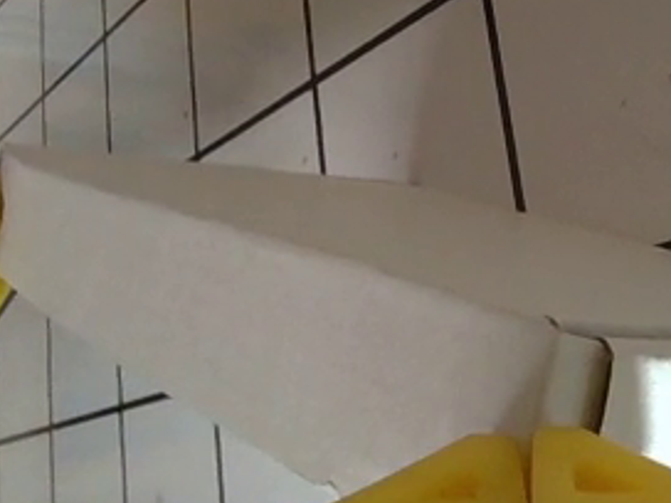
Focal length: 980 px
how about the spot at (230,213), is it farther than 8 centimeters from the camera yes
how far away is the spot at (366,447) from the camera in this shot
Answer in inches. approx. 5 inches
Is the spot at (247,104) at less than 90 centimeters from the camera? yes
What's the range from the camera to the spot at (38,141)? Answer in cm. approx. 65 centimeters
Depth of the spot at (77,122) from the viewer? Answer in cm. approx. 59 centimeters
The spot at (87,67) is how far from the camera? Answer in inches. approx. 23 inches
